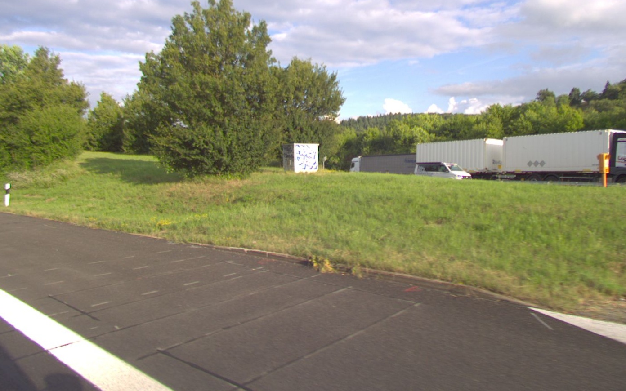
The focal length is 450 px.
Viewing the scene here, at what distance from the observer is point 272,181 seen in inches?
751

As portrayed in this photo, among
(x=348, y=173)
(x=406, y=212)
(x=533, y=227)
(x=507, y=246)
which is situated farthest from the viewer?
(x=348, y=173)

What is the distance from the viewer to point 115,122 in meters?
54.9

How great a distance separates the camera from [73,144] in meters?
31.2

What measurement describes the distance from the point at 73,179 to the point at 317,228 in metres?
21.9

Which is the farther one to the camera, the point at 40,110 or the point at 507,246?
the point at 40,110

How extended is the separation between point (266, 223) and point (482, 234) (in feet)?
15.5

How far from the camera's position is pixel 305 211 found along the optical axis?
11609 millimetres

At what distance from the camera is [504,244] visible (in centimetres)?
720

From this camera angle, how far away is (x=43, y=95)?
1263 inches

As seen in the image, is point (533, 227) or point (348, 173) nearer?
point (533, 227)

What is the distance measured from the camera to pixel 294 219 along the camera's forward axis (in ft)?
34.8

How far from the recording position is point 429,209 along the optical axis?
10.6m

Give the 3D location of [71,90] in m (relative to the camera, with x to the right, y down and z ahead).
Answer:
(-18.75, -7.98, 34.76)

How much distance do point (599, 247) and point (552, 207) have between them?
3067 mm

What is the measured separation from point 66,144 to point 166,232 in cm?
2448

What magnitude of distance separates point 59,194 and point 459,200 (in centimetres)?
2090

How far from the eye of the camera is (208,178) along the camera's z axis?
18.9m

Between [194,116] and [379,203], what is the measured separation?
875 cm

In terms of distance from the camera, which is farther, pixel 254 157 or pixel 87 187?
pixel 87 187

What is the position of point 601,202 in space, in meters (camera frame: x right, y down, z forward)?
(6.55, 0.16, 10.10)

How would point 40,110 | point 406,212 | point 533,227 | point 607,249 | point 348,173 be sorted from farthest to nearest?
point 40,110
point 348,173
point 406,212
point 533,227
point 607,249

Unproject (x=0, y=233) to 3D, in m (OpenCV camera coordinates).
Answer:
(-8.07, 0.94, 11.82)
